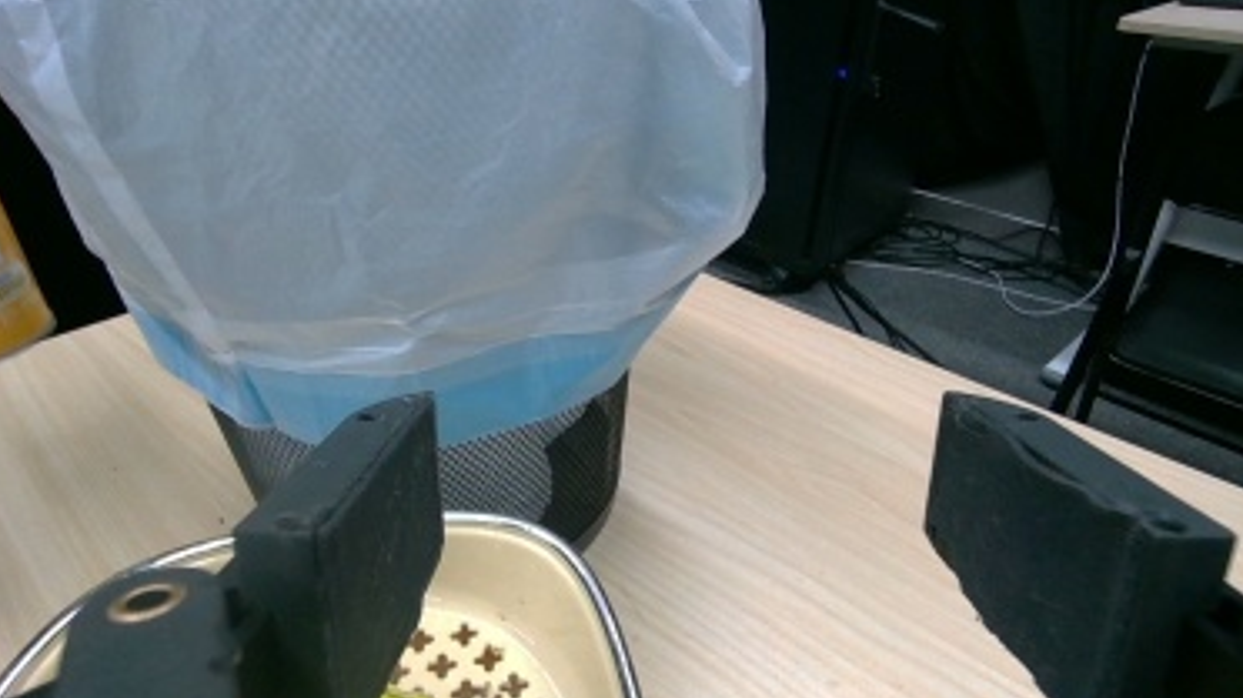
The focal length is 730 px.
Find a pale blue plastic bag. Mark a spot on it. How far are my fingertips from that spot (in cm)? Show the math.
Where the fingertips would meet: at (677, 429), depth ~ 11.2 cm
Pale blue plastic bag: at (412, 185), depth ~ 18.5 cm
Forward = object depth - fingertip depth = 18.5 - 11.2 = 7.3 cm
Right of the fingertips ~ -6.2 cm
Down from the fingertips ~ -5.8 cm
Distance = sqrt(forward**2 + right**2 + down**2) = sqrt(7.3**2 + (-6.2)**2 + (-5.8)**2) = 11.2 cm
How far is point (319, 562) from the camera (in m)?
0.065
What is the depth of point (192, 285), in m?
0.203
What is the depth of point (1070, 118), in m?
1.833
